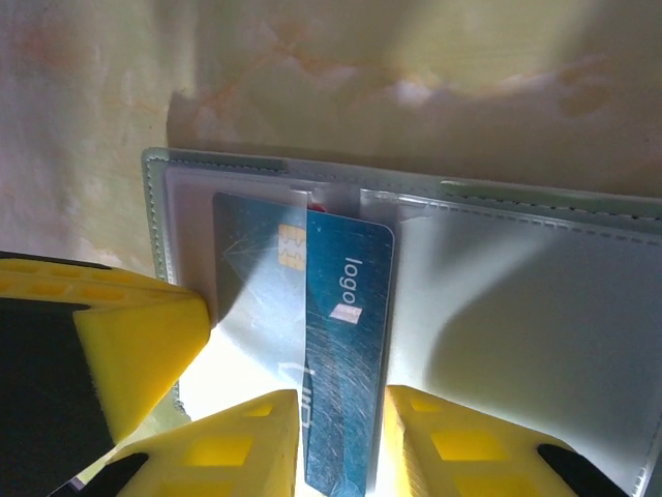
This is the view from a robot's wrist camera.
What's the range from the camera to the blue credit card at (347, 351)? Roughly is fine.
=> 10 cm.
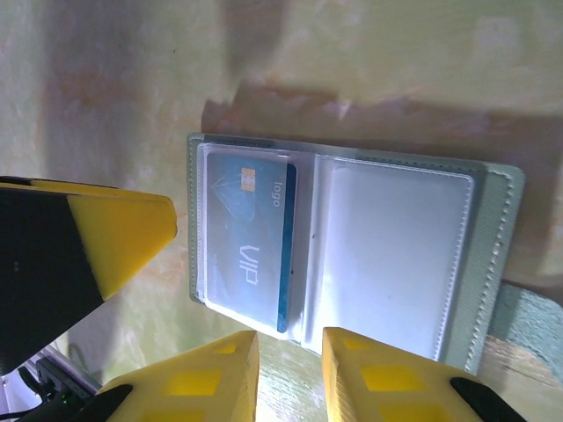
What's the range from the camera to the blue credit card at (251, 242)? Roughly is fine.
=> 17 cm.
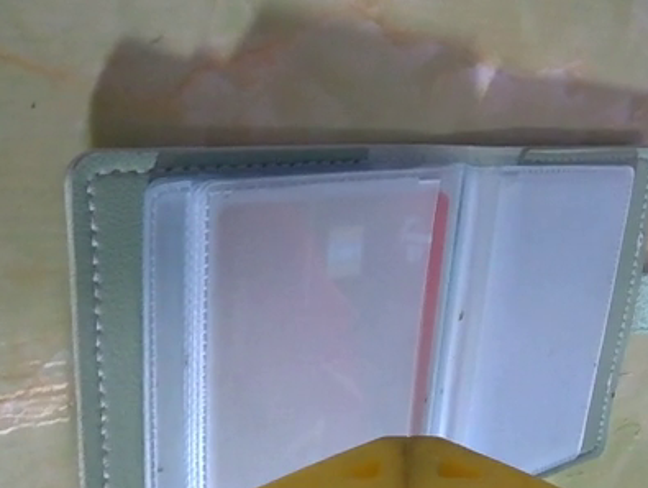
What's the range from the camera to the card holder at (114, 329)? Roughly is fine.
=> 12 cm.
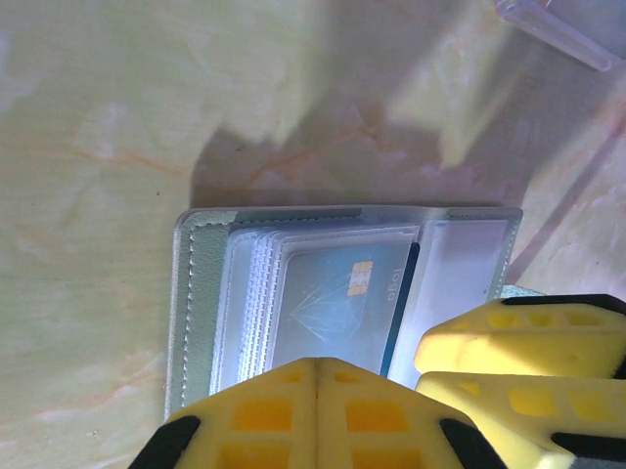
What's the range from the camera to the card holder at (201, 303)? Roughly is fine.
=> 9 cm.
